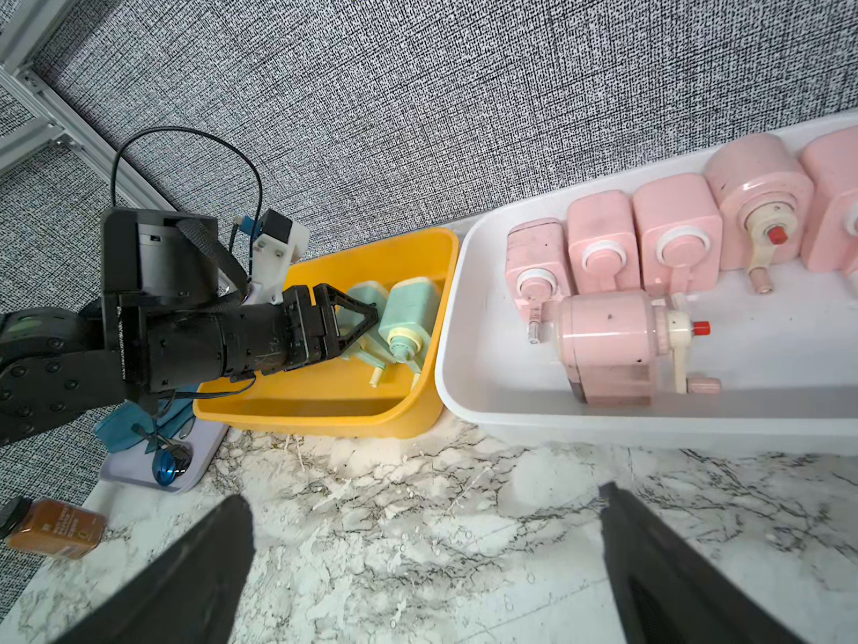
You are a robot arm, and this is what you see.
**Question:** Is the white plastic tray seen at (x=833, y=370) on the left or right of the gripper as seen in the photo?
**Answer:** Right

**Question:** My fingers vs the yellow bin seen at (x=322, y=399): how far apart, left to right?
**Answer:** 14.0 cm left

**Question:** How far ahead along the tool axis is the white plastic tray seen at (x=833, y=370) from the TCP?
**Answer:** Roughly 14.5 cm

**Question:** How much more must the gripper move forward for its fingers to be level with the yellow bin seen at (x=322, y=399)?
**Answer:** Roughly 31.8 cm

